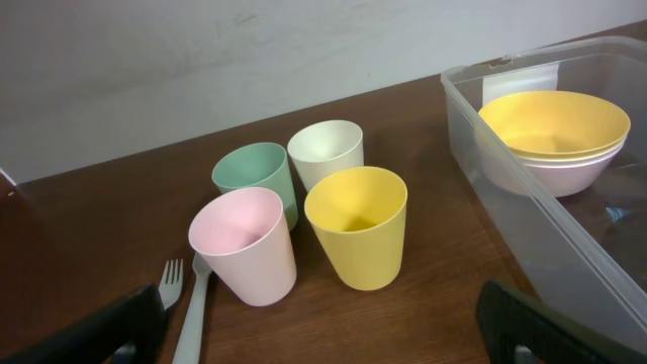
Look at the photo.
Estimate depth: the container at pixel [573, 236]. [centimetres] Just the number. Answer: 17.4
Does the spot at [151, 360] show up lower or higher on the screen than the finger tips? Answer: lower
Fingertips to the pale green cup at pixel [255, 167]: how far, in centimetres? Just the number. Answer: 28.7
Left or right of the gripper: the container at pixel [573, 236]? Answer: right
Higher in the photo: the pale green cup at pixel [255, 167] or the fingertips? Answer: the pale green cup at pixel [255, 167]
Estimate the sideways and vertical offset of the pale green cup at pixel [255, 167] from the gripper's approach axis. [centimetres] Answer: 7.8 left, 7.4 down
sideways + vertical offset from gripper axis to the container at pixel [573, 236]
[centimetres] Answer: 13.4 right, 3.0 down
